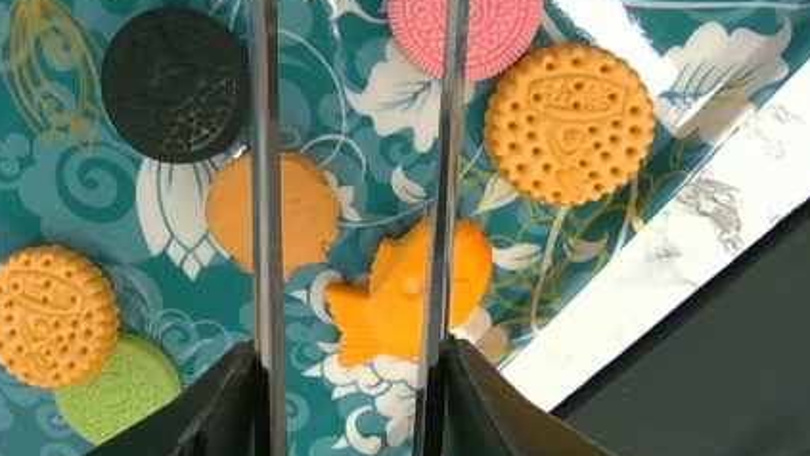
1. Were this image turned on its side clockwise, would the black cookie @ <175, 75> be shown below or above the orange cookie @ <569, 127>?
above
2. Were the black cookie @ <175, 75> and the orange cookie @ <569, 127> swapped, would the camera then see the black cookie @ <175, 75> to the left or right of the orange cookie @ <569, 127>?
right
